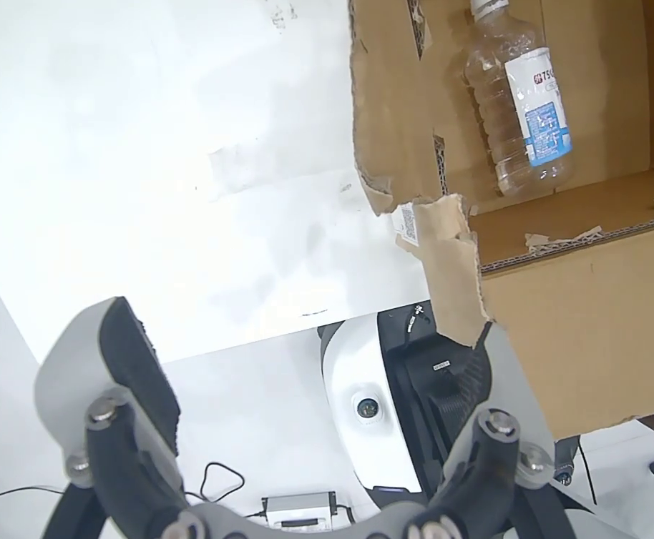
Tell me how far into the scene the point at 352,154 sits, measured from the camera. Answer: 0.372 m.
From the camera's viewpoint, is the point at 50,451 closer in than the point at 142,302? Reply YES or NO. Answer: NO.
Let me check the distance from the point at 50,451 to the point at 142,302. Answer: 1.254 m.
Which has more distance from the camera: the point at 514,94 or the point at 344,407? Answer: The point at 344,407.
What's the depth to the point at 629,257? Answer: 0.232 m.
Length of the straight line joining the point at 352,154 and the point at 514,94? Answer: 0.151 m.
how far apart the point at 344,407 and the point at 176,139 Answer: 0.625 m.
is the point at 176,139 further away than 0.2 m from cam
Reply YES or NO. Answer: YES.
